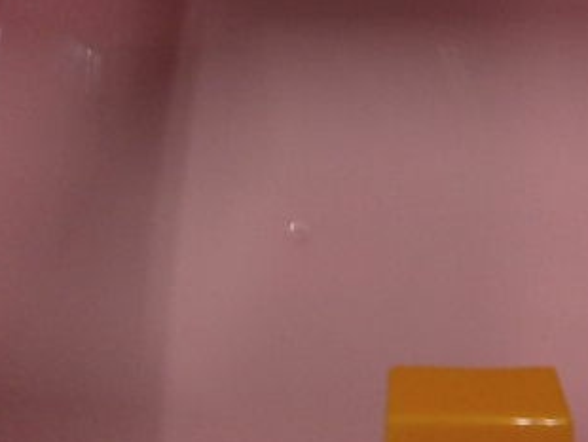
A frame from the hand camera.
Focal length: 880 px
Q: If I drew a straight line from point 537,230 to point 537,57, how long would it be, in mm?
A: 68 millimetres
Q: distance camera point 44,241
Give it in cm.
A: 38.4 centimetres
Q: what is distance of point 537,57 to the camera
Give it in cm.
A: 33.1 centimetres
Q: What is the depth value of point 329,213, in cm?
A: 34.8 centimetres
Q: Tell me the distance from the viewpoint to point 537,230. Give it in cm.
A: 32.2 centimetres
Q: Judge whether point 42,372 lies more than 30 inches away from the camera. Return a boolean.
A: False
